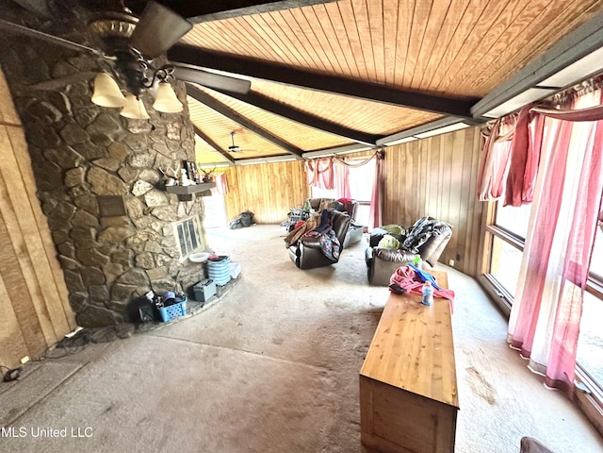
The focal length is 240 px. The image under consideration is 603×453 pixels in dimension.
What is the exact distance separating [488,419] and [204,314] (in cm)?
277

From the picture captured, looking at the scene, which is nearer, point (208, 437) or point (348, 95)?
point (208, 437)

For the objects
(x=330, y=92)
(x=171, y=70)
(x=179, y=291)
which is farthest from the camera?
(x=179, y=291)

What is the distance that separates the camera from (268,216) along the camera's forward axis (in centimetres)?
827

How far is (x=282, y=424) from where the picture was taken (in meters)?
1.58

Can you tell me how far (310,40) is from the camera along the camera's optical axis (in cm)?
183

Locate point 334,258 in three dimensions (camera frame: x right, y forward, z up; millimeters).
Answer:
(567, 4137, -551)

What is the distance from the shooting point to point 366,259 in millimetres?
3617

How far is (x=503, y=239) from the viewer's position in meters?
2.76

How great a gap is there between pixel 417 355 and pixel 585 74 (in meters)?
2.06

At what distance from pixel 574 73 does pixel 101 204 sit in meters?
4.03

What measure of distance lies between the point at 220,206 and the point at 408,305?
8038 millimetres

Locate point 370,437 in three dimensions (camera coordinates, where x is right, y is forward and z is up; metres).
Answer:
(0.41, 1.39, -1.24)

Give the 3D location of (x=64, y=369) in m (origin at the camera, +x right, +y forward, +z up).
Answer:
(-2.12, 2.12, -1.28)

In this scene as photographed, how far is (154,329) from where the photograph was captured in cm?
262

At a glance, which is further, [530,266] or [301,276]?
[301,276]

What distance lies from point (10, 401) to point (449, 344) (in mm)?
3271

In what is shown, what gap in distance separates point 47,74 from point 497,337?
192 inches

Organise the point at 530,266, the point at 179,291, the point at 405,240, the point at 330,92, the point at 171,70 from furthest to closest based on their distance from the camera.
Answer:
the point at 405,240
the point at 179,291
the point at 330,92
the point at 530,266
the point at 171,70

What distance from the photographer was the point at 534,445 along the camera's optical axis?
102 centimetres

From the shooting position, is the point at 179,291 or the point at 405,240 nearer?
the point at 179,291

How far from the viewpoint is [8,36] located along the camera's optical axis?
2.05 meters

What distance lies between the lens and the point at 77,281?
2.60 metres
